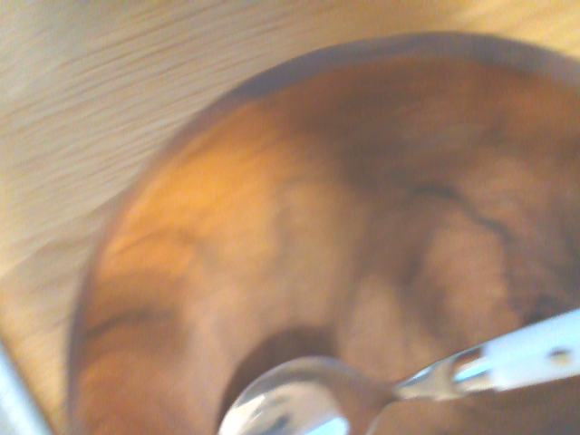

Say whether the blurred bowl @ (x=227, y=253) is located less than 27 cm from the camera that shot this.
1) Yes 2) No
1)

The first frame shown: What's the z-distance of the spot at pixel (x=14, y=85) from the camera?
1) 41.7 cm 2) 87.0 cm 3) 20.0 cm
3)

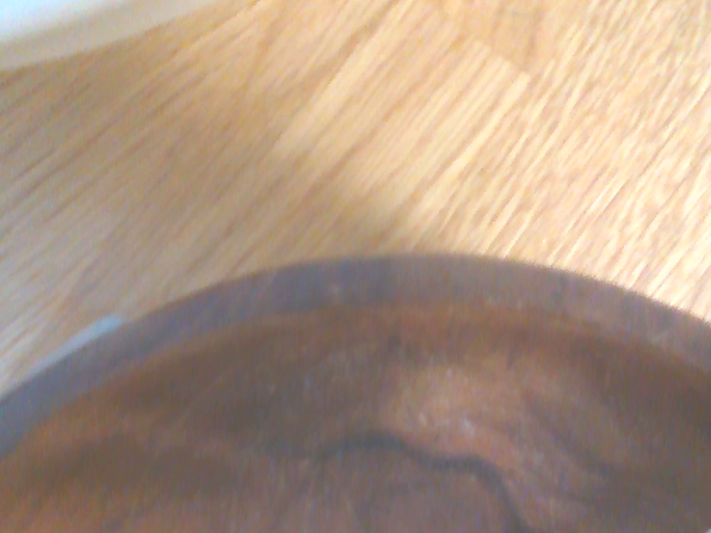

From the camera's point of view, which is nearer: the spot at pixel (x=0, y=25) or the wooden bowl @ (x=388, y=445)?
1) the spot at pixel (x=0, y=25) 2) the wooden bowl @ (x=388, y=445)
1)

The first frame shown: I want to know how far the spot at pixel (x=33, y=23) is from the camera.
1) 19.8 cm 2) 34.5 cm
1)

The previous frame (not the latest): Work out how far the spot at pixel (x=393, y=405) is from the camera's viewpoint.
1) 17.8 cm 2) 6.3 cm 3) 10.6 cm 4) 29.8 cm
1)

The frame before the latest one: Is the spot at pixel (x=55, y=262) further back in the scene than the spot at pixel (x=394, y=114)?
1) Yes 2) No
1)

